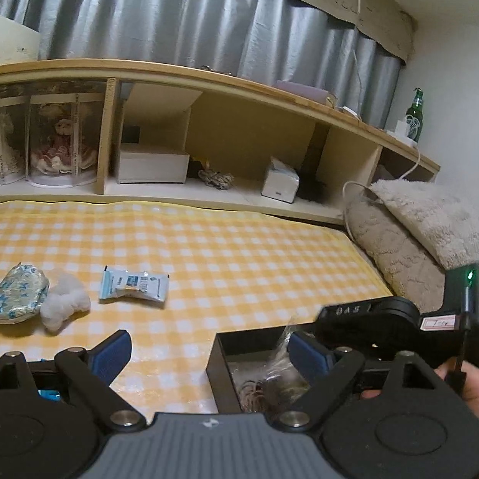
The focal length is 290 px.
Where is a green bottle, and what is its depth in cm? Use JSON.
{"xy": [415, 117], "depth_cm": 74.2}
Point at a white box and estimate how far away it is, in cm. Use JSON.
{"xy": [153, 163], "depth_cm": 63.9}
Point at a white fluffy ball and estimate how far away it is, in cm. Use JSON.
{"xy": [65, 303], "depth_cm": 31.7}
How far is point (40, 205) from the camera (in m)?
0.51
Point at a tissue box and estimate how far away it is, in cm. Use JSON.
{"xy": [282, 182], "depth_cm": 72.6}
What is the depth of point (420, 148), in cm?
80.4
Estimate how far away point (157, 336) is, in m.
0.35
